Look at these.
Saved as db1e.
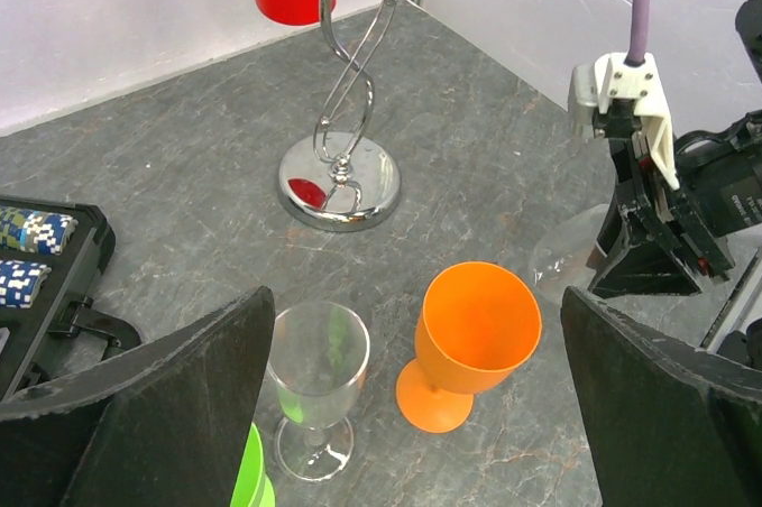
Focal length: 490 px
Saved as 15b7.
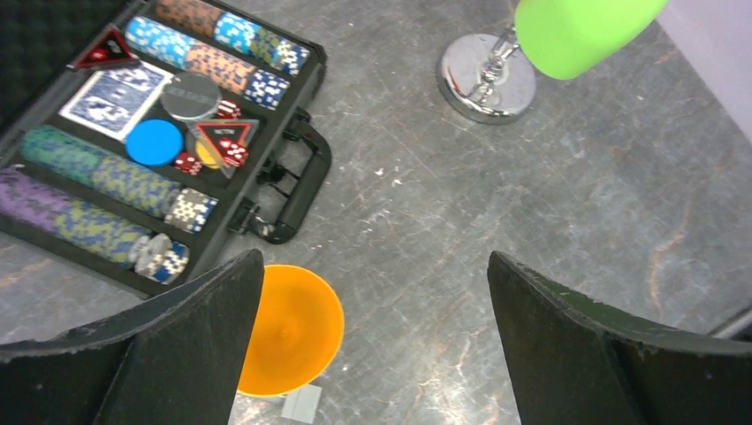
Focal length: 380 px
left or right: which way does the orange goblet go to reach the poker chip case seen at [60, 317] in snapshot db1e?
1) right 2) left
2) left
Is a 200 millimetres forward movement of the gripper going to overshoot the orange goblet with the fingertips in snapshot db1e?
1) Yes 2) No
1) Yes
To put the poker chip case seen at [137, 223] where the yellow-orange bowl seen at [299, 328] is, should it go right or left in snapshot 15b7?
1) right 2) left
1) right
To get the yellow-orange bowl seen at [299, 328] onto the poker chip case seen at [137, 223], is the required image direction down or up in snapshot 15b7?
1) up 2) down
1) up
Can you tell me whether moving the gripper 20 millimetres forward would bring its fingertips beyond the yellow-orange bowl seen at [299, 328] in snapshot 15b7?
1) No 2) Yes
1) No
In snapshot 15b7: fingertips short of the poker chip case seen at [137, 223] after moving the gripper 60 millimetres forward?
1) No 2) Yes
2) Yes
